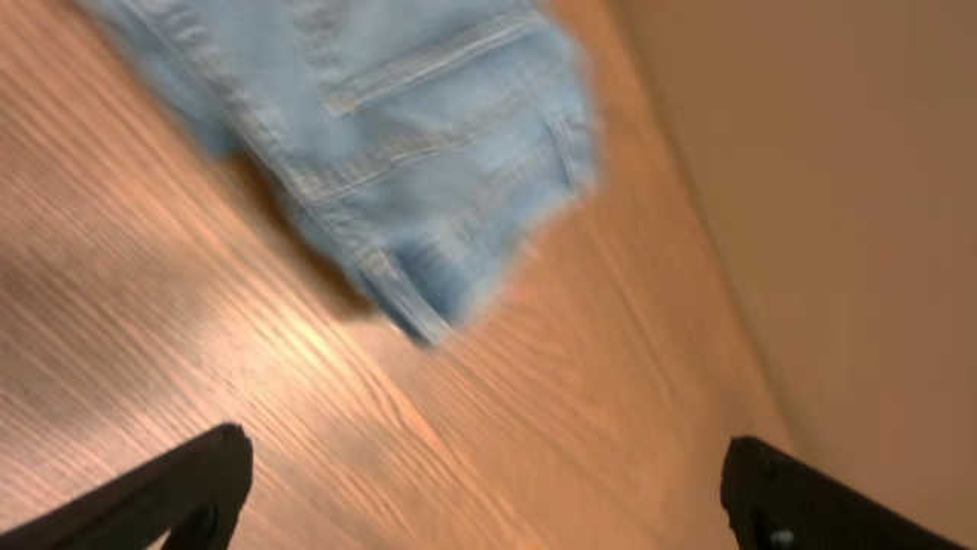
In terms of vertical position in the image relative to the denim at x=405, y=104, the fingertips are further down.
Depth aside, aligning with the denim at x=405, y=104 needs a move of 4.4 centimetres left and 3.9 centimetres up.
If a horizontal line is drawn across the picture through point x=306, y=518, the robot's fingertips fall above it.
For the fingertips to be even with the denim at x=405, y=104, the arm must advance 20.0 centimetres.
